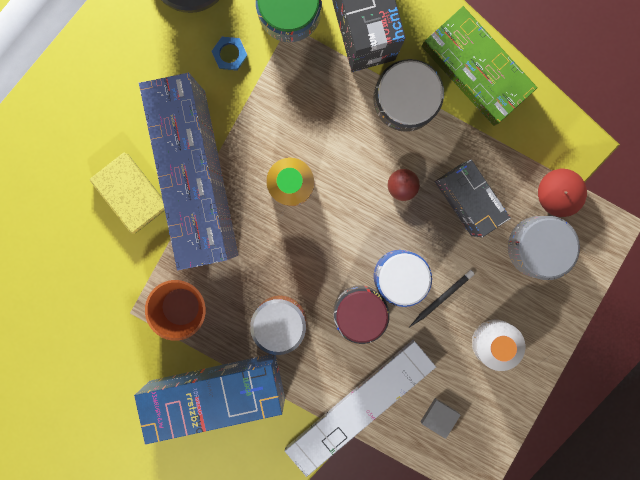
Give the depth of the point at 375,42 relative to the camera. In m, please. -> 2.10m
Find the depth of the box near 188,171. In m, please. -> 2.10m
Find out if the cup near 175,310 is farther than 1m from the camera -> Yes
